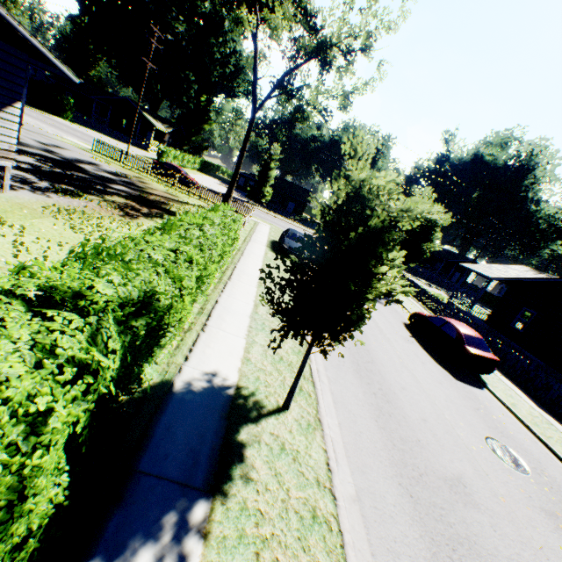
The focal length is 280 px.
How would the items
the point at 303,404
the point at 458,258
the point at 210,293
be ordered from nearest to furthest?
the point at 303,404
the point at 210,293
the point at 458,258

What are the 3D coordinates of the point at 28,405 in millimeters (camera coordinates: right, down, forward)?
(-1785, 879, 1987)

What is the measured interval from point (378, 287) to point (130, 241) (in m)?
4.60

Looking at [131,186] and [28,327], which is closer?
[28,327]

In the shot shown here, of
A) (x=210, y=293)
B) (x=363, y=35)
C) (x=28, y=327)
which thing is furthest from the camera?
(x=363, y=35)

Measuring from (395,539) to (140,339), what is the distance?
199 inches

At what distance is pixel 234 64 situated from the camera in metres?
59.9

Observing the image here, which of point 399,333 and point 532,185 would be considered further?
point 532,185

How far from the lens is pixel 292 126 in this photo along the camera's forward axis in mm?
70062

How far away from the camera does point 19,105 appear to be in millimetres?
9102

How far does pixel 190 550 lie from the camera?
3170 millimetres

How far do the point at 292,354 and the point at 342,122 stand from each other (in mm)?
61736

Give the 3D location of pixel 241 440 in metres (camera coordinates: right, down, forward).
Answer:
(-0.66, 2.67, 4.71)

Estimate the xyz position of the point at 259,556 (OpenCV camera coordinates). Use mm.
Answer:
(-258, 3306, 3375)

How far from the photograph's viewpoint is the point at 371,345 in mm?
11219

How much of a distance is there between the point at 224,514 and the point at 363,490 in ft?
8.75

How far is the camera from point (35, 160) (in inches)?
600

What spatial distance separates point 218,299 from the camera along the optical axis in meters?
9.09

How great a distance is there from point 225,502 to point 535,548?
20.3 ft

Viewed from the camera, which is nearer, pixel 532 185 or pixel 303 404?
pixel 303 404

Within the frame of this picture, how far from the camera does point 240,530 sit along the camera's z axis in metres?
3.53

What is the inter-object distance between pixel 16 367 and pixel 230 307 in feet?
22.5

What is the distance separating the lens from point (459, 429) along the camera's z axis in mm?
8148
